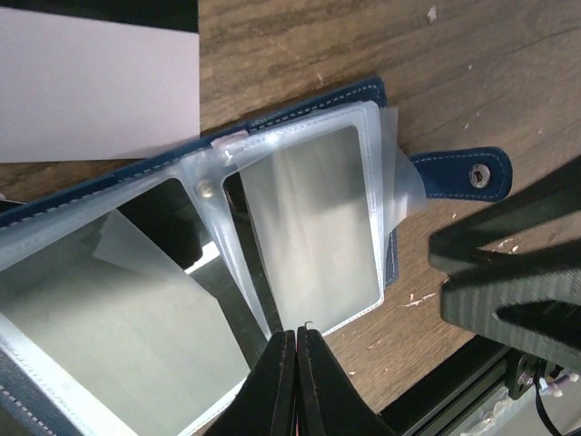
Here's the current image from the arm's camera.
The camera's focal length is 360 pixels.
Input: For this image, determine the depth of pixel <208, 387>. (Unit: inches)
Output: 5.2in, roughly.
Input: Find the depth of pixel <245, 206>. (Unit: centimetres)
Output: About 11.8cm from the camera.
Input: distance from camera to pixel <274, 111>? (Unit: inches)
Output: It's 4.8in away.
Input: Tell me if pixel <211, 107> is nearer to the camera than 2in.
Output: no
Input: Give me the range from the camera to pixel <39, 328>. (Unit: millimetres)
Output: Estimated at 94mm.
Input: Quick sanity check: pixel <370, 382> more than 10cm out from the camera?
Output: yes
